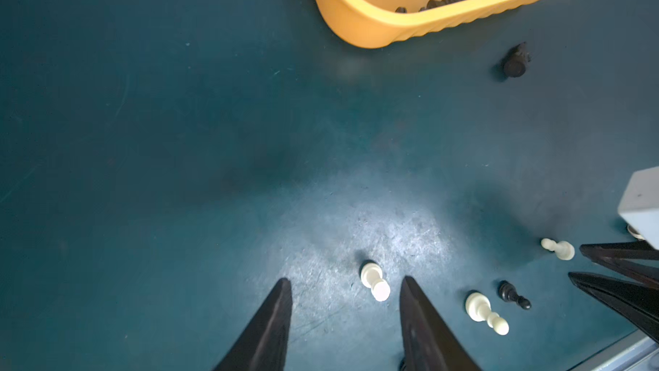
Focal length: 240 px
From the camera's view, to catch the small cream-white plastic pawn at (x=370, y=274) before it topples sideways into the white pawn at (x=476, y=304), put the support on its right or left side?
right
If the robot visits the white pawn at (x=476, y=304) first and then the small cream-white plastic pawn at (x=370, y=274), which way does it travel between them, right or left?
left
